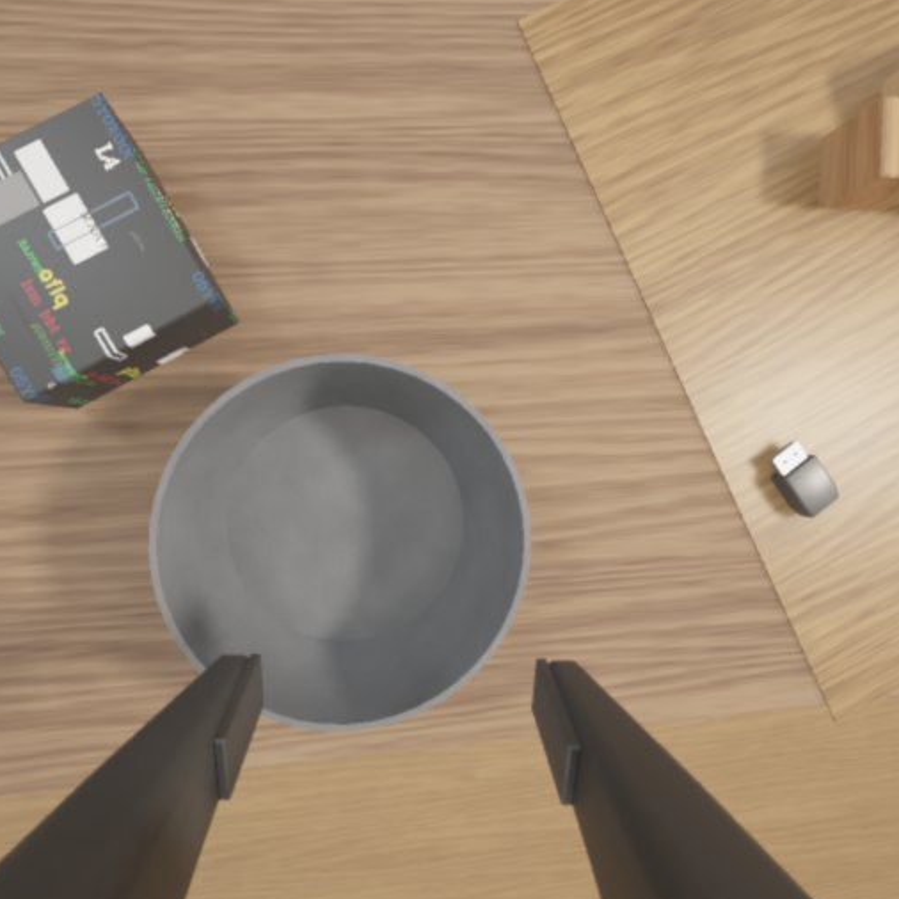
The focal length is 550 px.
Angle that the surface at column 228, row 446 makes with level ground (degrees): 71
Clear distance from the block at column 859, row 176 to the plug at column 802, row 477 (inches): 4.2
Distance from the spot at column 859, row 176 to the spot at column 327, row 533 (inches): 10.7
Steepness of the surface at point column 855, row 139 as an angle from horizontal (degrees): 90
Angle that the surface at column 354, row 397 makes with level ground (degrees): 64
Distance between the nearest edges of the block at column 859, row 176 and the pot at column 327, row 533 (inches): 7.7
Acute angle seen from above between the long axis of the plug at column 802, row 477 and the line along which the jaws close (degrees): 52
